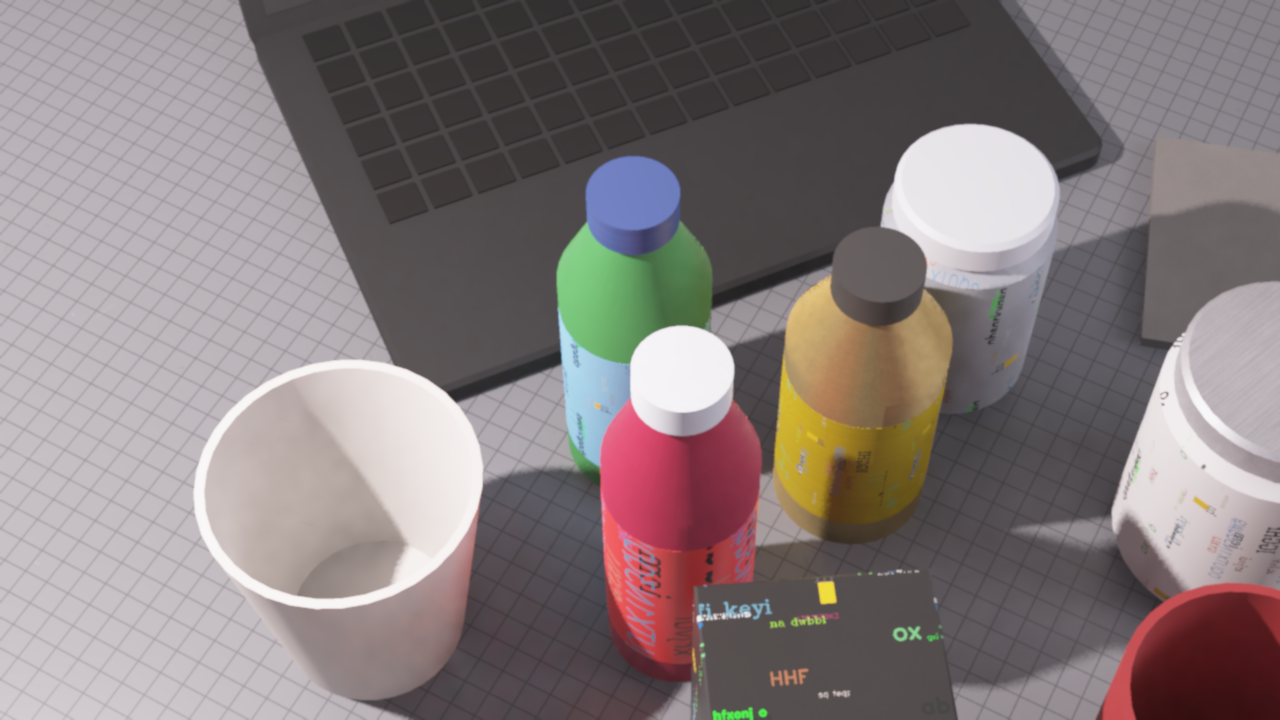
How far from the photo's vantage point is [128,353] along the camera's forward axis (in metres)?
0.785

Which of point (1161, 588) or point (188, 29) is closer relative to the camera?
point (1161, 588)

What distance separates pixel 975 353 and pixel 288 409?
24.5 cm

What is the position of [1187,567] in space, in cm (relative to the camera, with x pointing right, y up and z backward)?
(18.8, -7.1, -69.0)

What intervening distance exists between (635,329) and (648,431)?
0.233 feet

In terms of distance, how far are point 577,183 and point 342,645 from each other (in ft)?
0.803

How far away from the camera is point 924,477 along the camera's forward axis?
2.388 feet

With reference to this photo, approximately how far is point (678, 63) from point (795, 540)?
226mm

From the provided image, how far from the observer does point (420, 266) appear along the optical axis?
2.599ft

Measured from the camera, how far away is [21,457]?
0.759 m

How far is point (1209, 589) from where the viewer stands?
604 millimetres

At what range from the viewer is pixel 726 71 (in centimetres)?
84.8

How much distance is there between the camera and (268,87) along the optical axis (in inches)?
33.90

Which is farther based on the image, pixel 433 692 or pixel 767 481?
pixel 767 481

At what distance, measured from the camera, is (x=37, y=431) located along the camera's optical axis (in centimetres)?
76.5

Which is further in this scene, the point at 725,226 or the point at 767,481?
the point at 725,226

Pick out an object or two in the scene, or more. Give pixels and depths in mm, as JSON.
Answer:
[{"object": "cup", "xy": [348, 520], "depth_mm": 721}]

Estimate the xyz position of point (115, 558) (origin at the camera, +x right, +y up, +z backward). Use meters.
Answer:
(-0.191, -0.072, -0.734)
